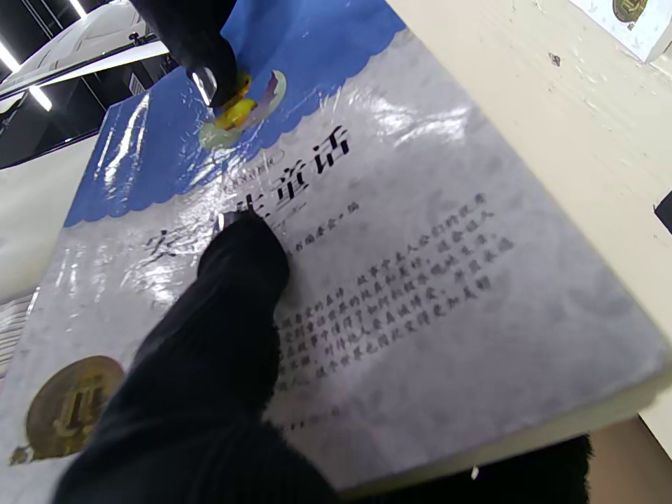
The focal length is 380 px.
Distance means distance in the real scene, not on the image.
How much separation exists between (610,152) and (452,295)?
327 millimetres

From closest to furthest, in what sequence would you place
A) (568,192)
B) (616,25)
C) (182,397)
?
(182,397) < (616,25) < (568,192)

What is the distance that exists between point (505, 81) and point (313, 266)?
0.444 metres

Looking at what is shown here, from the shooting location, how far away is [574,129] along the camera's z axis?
0.358 meters

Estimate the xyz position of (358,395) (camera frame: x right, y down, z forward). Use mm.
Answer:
(5, 31, 82)

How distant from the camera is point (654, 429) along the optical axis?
0.394m

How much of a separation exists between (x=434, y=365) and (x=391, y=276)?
0.023 meters

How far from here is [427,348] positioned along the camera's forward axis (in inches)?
3.18

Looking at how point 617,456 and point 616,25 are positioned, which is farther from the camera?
point 617,456

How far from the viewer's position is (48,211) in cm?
75.9

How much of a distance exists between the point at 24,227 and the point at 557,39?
92.4cm

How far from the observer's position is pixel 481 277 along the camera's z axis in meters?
0.083

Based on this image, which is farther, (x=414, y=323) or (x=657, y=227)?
(x=657, y=227)

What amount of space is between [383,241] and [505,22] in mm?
423

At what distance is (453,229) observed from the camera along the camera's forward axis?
3.60 inches

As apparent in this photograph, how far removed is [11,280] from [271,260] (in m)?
0.795

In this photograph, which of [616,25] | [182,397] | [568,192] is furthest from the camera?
[568,192]

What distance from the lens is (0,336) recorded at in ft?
1.887

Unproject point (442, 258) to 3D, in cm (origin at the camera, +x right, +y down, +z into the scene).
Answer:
(2.5, 0.2, 8.9)

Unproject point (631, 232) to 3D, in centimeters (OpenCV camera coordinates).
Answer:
(25.2, -1.6, 33.1)

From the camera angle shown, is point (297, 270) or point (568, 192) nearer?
point (297, 270)

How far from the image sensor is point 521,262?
0.081 meters

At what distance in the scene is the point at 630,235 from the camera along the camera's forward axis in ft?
1.090
